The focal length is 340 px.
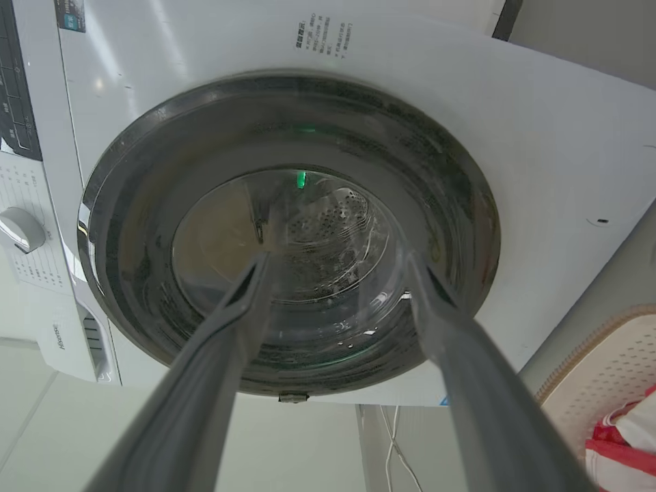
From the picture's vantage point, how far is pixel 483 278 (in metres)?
0.42

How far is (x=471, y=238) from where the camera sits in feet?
1.25

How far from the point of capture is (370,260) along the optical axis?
49.5 centimetres

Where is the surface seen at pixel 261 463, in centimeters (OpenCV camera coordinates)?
(-25.4, 83.0, 129.1)

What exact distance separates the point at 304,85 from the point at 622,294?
1.723 ft

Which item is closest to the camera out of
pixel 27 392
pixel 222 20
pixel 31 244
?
pixel 222 20

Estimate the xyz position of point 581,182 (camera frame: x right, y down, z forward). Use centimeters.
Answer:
(30.8, -7.8, 39.8)

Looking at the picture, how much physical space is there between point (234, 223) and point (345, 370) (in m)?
0.30

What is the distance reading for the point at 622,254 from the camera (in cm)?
47.7

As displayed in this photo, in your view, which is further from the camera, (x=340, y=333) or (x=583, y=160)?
(x=340, y=333)

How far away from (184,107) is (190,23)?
0.07m

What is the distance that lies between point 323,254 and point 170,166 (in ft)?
0.78

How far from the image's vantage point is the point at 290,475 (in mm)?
1293

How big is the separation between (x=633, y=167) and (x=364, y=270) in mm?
361

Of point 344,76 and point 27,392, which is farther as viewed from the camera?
point 27,392

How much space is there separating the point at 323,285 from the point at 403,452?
3.089 ft

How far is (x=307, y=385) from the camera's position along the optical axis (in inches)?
22.13

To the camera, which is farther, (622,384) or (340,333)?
(340,333)

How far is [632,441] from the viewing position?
368 millimetres

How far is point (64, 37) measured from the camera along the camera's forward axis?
30.1 cm

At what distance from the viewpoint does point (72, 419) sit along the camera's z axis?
108.7cm

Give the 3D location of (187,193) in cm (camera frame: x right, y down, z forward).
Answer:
(-14.3, -5.4, 34.7)

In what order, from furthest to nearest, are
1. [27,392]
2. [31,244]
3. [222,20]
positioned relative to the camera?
[27,392] > [31,244] > [222,20]
